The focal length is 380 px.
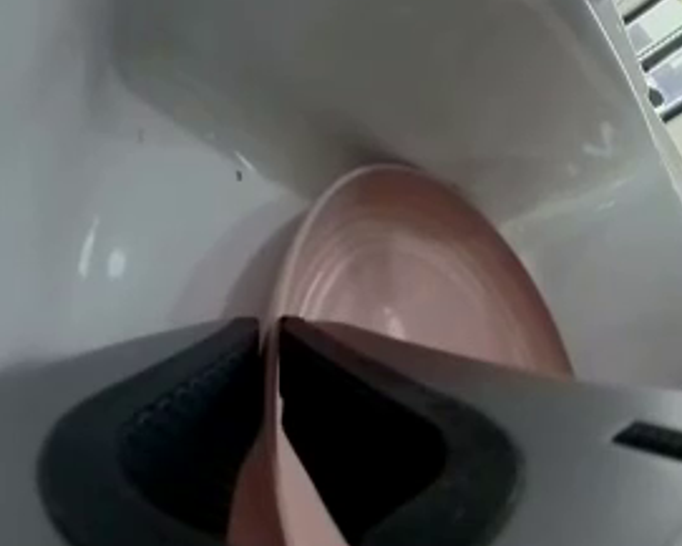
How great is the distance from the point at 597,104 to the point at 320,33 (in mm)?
178

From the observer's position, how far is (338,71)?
144 millimetres

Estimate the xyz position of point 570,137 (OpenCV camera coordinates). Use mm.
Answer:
(148, -75, 220)

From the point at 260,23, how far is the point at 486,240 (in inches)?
6.70

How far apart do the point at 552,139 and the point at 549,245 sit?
0.118 m

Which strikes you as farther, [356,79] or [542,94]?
[542,94]

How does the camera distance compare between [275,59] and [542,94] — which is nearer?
[275,59]

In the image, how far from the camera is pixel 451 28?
13.5cm

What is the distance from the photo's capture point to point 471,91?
170mm

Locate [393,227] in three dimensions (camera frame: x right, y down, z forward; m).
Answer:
(0.027, -0.022, 0.193)

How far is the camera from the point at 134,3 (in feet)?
0.300

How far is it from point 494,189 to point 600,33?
122mm

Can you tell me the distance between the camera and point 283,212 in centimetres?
17.5

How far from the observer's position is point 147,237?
0.124 metres

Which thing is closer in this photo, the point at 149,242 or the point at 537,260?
the point at 149,242

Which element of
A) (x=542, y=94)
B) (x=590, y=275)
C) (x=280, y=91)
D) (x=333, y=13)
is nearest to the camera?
(x=333, y=13)

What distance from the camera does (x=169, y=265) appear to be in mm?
131

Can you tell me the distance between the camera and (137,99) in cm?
11.6

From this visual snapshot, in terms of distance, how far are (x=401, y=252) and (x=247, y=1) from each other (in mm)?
140

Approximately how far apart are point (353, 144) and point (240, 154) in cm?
6.2

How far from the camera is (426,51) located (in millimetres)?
144

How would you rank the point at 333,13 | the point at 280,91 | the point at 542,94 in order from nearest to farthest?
the point at 333,13
the point at 280,91
the point at 542,94

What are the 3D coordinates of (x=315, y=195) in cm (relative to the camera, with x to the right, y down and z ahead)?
(-1.2, -3.8, 18.9)
